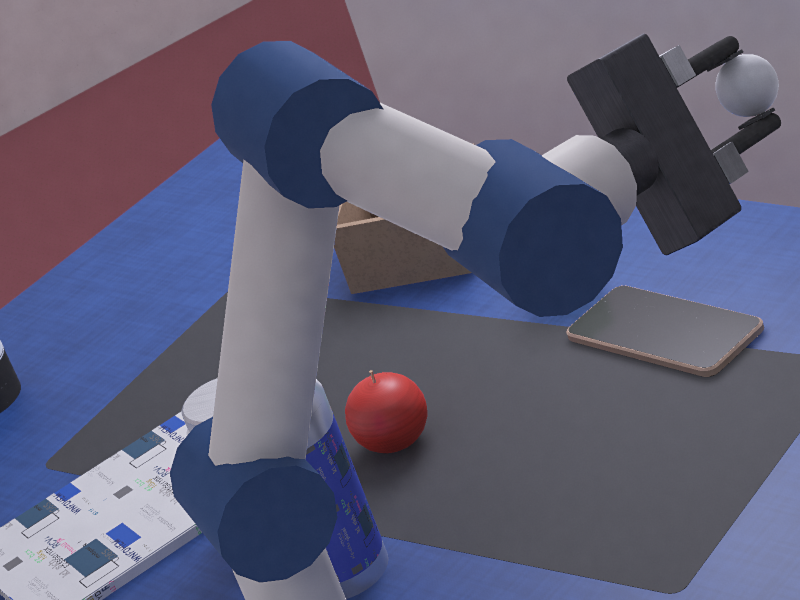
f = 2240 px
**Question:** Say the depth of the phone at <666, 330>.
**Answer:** Along the camera's viewing axis, the phone at <666, 330> is 1.7 m out.

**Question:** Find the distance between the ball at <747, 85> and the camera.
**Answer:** The z-distance from the camera to the ball at <747, 85> is 1.4 m.

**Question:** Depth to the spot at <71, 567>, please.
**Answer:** From the lens, the spot at <71, 567> is about 1.7 m away.

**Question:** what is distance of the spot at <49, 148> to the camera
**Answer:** From the lens, the spot at <49, 148> is about 4.2 m away.

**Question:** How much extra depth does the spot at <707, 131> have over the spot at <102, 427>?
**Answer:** Behind the spot at <102, 427>, at a greater camera distance, sits the spot at <707, 131>, by 0.3 m.

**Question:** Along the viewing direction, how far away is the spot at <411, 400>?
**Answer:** The spot at <411, 400> lies at roughly 1.7 m from the camera.

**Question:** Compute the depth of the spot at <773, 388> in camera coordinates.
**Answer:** From the lens, the spot at <773, 388> is about 1.6 m away.

